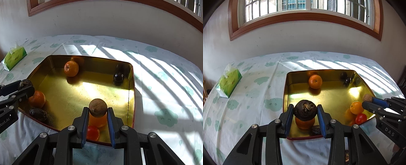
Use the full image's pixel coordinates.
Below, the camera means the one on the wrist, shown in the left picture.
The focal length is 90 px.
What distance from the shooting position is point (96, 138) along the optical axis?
12.3 cm

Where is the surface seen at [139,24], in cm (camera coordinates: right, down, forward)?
(22.8, -34.6, 44.5)

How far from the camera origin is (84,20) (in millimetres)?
520

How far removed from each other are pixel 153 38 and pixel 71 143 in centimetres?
63.1

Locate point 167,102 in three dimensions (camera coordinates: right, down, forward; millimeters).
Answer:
(170, 49, 191)

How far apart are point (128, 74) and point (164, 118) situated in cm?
13.8

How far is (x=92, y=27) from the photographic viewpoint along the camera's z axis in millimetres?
541

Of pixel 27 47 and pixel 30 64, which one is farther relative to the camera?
pixel 27 47

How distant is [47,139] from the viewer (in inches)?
2.29

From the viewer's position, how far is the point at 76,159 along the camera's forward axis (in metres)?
0.113

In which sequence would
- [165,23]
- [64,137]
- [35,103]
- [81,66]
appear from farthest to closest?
[165,23] > [81,66] > [35,103] > [64,137]

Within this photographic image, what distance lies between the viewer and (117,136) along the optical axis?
0.224 ft

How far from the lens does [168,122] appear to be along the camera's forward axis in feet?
0.511

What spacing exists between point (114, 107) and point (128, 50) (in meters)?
0.262

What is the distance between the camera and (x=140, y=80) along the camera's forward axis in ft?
0.790

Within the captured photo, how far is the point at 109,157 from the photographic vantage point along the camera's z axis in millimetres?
118

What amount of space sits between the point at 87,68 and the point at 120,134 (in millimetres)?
206

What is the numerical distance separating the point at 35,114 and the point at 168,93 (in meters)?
0.316

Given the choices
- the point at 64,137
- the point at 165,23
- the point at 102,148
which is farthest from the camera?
the point at 165,23

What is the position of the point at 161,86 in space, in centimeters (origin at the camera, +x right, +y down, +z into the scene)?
(17.1, 0.9, 22.8)

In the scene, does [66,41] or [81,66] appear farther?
[66,41]

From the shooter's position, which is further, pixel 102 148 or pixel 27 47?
pixel 27 47
